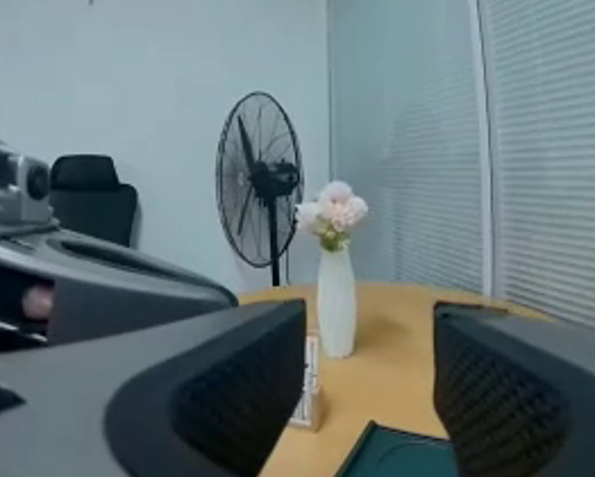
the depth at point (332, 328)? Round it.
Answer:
68cm
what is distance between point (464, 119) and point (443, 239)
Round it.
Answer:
39cm
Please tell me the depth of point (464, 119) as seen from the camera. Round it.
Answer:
86cm
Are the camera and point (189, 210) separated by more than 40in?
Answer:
yes
